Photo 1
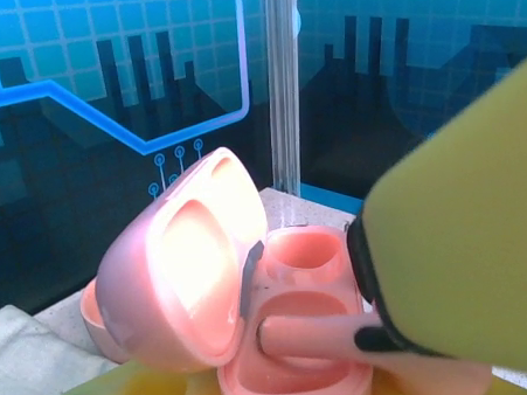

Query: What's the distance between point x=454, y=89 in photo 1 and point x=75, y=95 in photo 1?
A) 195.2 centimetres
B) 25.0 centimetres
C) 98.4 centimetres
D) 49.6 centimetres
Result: D
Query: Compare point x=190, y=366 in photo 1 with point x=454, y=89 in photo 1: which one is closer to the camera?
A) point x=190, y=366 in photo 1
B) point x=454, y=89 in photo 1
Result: A
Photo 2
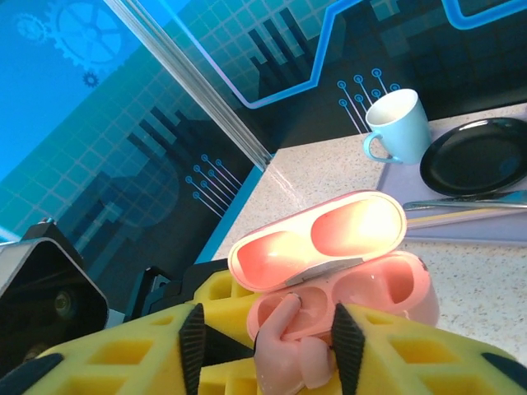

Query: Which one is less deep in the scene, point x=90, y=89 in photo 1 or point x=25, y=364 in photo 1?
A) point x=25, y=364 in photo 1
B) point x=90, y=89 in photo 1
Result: A
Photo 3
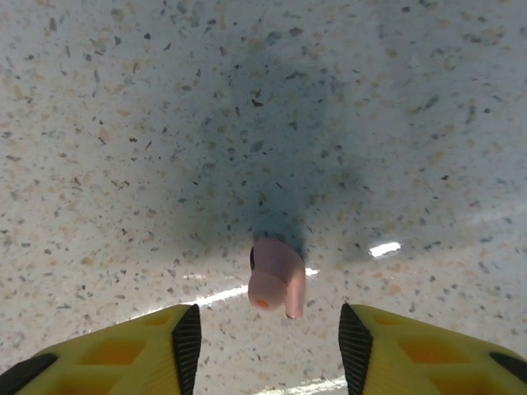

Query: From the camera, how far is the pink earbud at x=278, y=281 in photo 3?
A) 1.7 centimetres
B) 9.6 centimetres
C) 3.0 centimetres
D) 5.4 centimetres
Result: B
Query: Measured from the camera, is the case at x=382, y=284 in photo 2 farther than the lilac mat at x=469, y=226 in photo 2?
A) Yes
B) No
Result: B
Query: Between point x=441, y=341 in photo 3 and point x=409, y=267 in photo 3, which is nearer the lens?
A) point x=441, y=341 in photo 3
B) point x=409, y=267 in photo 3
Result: A
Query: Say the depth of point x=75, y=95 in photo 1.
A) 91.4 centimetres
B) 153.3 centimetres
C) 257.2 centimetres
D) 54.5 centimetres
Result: D
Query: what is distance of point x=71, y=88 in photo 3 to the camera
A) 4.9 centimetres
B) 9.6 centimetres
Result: B
